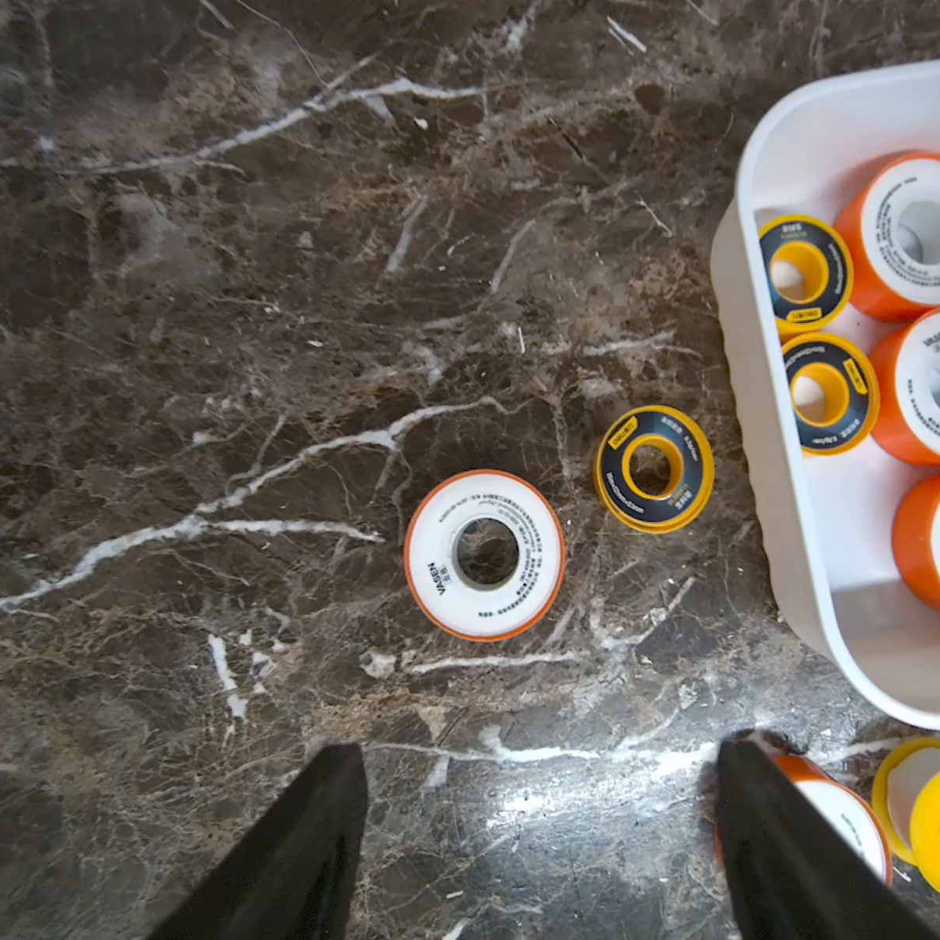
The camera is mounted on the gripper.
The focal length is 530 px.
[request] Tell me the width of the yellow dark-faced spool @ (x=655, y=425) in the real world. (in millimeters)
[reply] 57 mm
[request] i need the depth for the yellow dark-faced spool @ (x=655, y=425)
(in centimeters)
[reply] 25.1 cm
